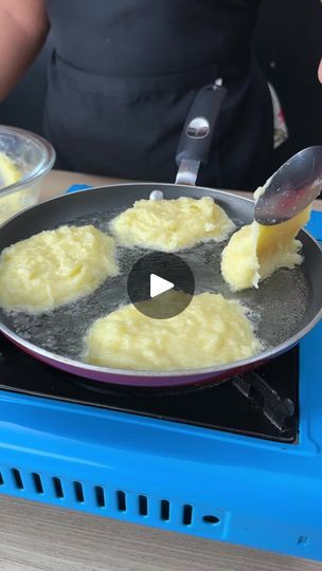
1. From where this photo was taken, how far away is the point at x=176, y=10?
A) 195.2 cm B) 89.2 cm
B
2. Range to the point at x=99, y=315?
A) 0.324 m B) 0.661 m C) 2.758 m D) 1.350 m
B
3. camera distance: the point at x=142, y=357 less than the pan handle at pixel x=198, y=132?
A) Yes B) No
A
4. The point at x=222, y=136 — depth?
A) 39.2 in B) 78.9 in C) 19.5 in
A
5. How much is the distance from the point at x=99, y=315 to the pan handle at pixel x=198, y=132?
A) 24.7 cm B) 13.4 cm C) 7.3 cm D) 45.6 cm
A
